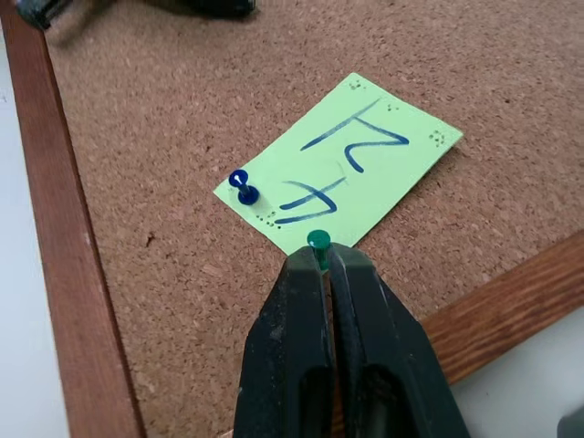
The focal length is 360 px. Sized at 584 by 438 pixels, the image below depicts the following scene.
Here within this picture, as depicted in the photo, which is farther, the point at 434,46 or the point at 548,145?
the point at 434,46

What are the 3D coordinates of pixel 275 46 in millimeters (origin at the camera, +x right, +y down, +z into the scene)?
(-6, -81, 167)

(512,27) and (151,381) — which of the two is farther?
(512,27)

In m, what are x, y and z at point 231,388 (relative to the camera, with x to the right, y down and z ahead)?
(-0.016, 0.048, 0.101)

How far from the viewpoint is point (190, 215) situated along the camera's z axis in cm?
12.8

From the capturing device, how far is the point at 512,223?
120mm

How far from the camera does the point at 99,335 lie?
0.109 m

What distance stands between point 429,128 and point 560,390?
9.5 centimetres

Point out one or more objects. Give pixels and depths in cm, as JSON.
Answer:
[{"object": "blue pin", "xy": [240, 182], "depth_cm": 11.9}, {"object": "green note", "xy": [339, 173], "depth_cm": 13.1}, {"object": "green pin", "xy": [318, 242], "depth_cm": 10.7}]

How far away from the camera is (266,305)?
7.7 cm

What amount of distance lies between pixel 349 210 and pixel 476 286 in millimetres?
46

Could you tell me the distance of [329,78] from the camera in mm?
155

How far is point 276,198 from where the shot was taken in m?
0.128

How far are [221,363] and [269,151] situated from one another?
0.077 m

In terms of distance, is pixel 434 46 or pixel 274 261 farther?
pixel 434 46

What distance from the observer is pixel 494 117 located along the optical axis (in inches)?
5.53

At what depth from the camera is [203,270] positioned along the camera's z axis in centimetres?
11.8

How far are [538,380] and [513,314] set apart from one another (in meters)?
0.023
